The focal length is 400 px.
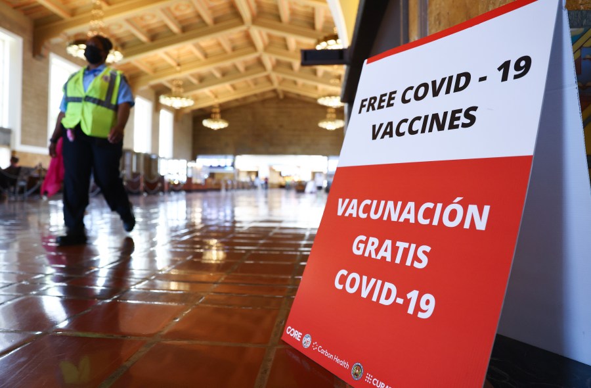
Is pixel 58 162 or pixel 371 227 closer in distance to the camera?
pixel 371 227

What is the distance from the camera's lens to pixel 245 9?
12.3m

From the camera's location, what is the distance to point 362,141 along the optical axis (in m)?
0.91

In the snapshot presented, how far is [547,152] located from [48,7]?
41.6ft

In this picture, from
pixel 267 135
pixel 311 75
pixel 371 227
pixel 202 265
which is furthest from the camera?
pixel 267 135

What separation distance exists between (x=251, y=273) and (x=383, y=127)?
0.92 metres

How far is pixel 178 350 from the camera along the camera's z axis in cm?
84

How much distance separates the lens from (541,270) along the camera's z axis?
2.49ft

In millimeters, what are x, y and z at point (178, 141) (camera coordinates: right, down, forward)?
(-6522, -2941, 22141)

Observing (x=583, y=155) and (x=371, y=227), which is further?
(x=371, y=227)

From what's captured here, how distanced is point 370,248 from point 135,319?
0.65 meters

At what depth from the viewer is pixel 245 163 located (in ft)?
93.4

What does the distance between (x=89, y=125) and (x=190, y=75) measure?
1661 cm

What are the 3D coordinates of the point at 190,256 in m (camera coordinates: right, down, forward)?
(-0.51, 0.30, 1.94)

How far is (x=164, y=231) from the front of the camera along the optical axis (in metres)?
2.96

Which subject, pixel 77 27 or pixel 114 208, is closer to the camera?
pixel 114 208

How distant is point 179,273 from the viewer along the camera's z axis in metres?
1.55

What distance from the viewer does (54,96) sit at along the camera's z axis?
12562 mm

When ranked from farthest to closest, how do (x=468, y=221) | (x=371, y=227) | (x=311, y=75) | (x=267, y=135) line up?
1. (x=267, y=135)
2. (x=311, y=75)
3. (x=371, y=227)
4. (x=468, y=221)

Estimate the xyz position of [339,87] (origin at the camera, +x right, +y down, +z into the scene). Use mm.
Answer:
(1774, -4270, 15922)

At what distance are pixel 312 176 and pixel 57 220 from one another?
24211 millimetres

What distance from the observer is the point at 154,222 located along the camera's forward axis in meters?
3.59

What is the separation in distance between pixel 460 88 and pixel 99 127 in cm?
205
